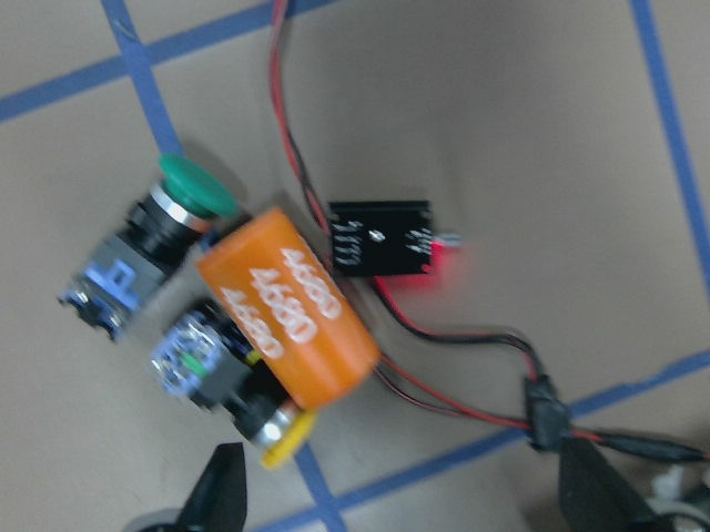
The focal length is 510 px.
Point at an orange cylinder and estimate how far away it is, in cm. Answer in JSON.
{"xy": [264, 274], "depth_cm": 21.7}
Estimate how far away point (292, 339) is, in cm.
21.9
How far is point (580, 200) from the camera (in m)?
0.259
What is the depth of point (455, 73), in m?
0.245
